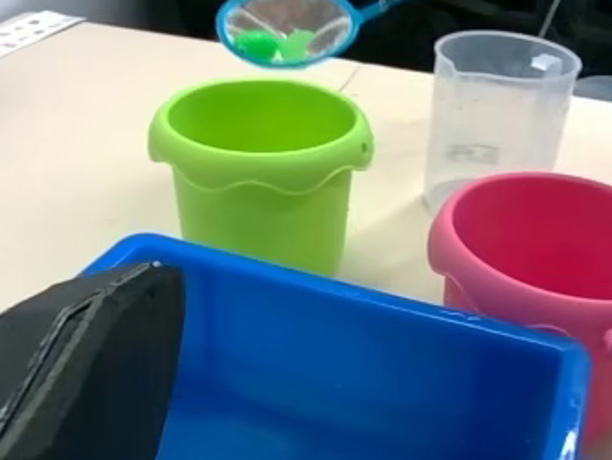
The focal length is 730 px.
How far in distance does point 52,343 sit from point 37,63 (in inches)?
29.88

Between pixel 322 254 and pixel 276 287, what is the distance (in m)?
0.117

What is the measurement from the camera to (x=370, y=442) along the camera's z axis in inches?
11.99

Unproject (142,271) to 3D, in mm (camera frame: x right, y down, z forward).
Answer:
(-19, 5, 88)

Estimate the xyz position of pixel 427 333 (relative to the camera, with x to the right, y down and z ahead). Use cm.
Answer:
(4.6, 4.0, 27.6)

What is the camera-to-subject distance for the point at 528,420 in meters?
0.270

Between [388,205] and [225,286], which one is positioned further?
[388,205]

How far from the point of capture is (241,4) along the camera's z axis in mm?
421

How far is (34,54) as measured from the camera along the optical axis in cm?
78.7

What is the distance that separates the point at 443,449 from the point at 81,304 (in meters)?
0.242

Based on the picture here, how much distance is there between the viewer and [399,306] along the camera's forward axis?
28.0 cm

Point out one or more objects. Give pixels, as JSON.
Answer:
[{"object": "clear cup", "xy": [500, 120]}]

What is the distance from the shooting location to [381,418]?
0.299 meters

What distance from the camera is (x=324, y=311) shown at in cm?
29.3

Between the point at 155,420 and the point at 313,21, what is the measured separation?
363 mm

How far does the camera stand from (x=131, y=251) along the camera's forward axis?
1.028 feet

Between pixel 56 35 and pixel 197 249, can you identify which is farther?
pixel 56 35

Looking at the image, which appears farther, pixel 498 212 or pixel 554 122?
pixel 554 122
